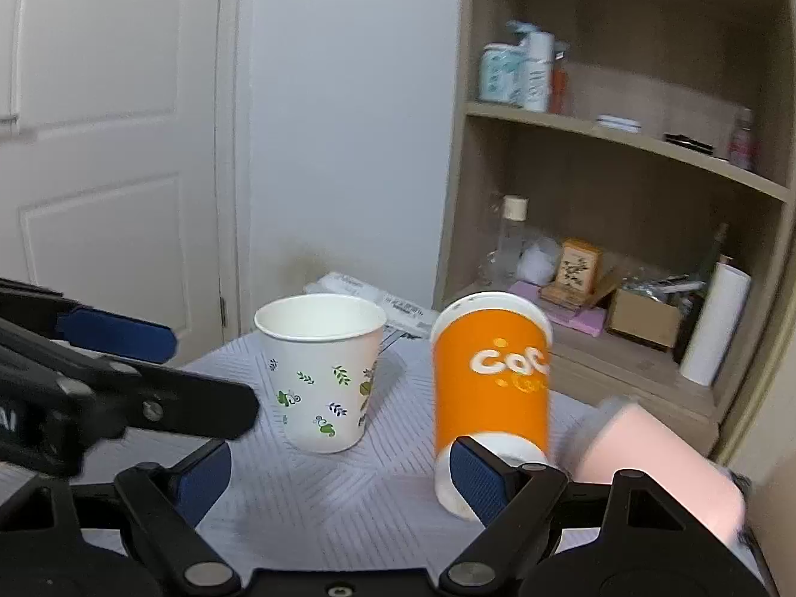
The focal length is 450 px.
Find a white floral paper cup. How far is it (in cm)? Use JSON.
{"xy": [323, 339], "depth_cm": 22.8}
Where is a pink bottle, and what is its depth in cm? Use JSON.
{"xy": [618, 437], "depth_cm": 20.8}
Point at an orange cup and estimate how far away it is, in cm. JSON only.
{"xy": [492, 342], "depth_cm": 25.8}
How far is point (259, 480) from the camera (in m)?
0.247
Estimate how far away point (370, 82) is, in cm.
95.8
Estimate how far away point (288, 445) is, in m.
0.276
